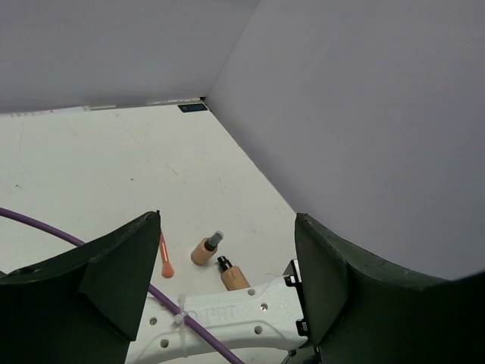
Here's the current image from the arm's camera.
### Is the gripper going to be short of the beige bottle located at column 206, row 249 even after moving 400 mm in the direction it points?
no

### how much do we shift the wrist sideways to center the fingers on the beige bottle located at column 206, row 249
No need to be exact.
Looks like 55 mm to the left.

